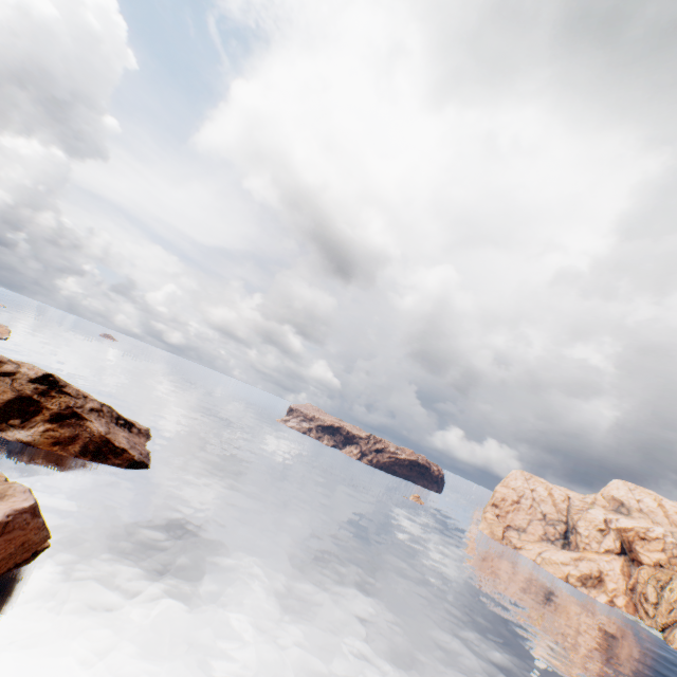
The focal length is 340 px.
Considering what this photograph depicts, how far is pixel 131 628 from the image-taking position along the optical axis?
27.7 m

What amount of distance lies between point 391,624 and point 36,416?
59563 mm

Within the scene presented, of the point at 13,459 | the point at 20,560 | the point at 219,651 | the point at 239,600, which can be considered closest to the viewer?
the point at 20,560

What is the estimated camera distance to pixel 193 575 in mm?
37062

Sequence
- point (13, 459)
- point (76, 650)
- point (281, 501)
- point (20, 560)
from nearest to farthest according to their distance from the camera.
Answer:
point (76, 650)
point (20, 560)
point (13, 459)
point (281, 501)

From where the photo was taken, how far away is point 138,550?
37406 mm

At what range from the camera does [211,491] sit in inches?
2406

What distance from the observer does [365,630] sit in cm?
4022

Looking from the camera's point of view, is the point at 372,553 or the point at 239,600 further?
the point at 372,553

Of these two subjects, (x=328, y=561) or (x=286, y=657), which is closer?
(x=286, y=657)

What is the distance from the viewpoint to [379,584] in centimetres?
5312

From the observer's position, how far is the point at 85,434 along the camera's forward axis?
178 feet

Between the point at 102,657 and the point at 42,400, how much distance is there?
4323 cm

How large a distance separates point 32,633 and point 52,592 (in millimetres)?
4212

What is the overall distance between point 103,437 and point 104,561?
26.8 meters

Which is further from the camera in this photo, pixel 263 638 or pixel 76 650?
pixel 263 638

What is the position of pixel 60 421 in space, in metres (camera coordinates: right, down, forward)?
(-43.76, 13.09, 53.34)

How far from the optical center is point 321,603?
137 ft

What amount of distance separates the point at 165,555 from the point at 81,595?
403 inches

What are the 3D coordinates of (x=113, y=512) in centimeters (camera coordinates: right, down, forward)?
(-2820, 2183, 4247)

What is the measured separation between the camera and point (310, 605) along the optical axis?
4062 centimetres

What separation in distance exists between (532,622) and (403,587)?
29.8m

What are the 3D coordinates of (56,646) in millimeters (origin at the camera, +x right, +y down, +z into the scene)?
(-19896, 21763, 23891)
